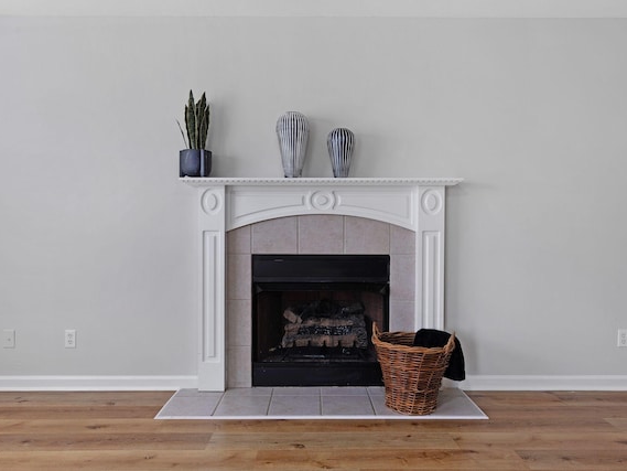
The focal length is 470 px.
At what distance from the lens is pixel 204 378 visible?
9.35ft

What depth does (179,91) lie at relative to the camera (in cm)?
293

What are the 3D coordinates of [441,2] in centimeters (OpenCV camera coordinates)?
(75, -136, 275)

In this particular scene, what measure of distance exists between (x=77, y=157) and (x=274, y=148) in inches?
48.5

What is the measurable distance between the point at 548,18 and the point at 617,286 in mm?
1741

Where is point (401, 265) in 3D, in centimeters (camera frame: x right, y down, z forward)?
(55, 19, 293)

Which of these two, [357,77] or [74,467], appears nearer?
[74,467]

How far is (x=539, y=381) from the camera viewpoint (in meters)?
2.96

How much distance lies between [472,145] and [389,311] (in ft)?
3.83

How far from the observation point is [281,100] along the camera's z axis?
2.94 metres

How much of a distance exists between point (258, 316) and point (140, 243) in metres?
0.87

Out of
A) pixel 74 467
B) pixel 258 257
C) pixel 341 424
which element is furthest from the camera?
pixel 258 257

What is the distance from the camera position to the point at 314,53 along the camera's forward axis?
9.63 ft

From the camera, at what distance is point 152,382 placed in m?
2.94

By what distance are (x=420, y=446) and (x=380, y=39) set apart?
2335mm

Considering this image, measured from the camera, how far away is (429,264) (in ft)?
9.48

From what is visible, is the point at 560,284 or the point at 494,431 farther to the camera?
the point at 560,284

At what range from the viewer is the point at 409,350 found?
8.11 feet

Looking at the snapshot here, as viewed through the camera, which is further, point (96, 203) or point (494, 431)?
point (96, 203)

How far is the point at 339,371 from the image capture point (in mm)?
2921

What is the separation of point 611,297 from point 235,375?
7.95ft

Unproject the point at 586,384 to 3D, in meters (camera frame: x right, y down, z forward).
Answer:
(1.73, 0.94, 2.97)

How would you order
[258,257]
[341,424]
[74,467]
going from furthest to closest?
[258,257] > [341,424] > [74,467]
